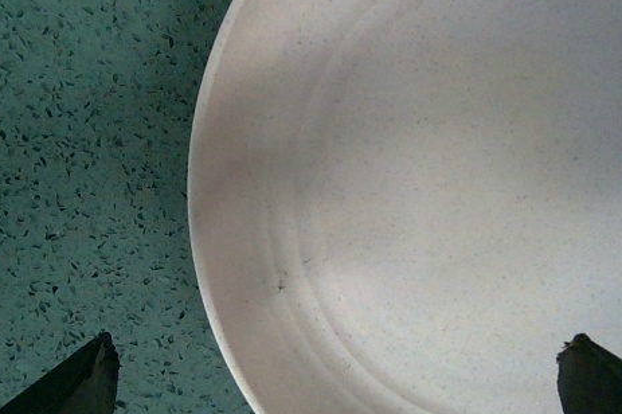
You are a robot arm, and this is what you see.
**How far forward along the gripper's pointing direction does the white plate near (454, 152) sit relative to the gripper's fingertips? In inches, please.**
3.4 in

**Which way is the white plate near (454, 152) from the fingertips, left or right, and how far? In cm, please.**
right: 4.5 cm

